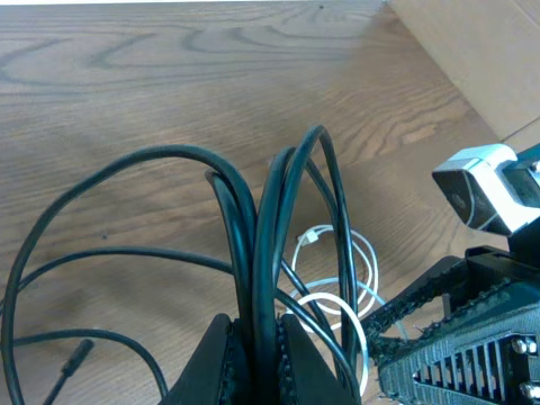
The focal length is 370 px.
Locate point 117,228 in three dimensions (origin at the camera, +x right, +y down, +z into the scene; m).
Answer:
(-0.151, 0.026, 0.356)

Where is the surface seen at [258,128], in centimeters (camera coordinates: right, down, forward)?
(-1.7, -10.0, 49.8)

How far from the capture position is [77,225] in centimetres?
34.1

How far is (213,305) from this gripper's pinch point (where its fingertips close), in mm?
278

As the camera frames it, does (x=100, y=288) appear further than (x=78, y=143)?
No

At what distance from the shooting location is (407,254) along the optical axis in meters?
0.501

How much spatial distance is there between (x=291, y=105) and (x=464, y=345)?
44.3 centimetres

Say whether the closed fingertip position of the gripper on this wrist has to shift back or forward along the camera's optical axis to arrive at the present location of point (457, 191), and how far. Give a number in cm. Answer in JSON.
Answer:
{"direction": "forward", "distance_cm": 10.3}

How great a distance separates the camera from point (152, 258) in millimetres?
356

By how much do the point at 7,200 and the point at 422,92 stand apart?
2.310ft

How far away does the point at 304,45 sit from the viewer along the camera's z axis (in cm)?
63.8

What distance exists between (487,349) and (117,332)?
27.9 cm

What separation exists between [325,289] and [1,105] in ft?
1.315

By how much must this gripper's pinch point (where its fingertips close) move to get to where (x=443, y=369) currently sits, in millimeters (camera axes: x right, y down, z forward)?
(82, 41, 69)

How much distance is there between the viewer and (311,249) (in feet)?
1.443

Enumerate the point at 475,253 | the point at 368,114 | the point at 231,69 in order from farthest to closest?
the point at 368,114
the point at 231,69
the point at 475,253

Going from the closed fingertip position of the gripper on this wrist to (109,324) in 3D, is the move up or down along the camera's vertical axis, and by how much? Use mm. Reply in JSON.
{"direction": "down", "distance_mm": 73}

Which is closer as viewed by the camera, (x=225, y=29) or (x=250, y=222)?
(x=250, y=222)

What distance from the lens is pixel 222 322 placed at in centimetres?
8.5

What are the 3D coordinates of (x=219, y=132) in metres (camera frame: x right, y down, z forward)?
(-0.065, -0.090, 0.468)

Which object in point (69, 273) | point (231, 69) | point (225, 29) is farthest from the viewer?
point (225, 29)

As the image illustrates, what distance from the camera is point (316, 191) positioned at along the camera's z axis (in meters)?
0.486

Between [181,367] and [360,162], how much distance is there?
1.231 ft

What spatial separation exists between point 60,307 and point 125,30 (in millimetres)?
370

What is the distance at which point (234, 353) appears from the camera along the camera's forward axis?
80mm

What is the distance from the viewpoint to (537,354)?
0.153m

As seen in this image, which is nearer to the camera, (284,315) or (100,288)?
(284,315)
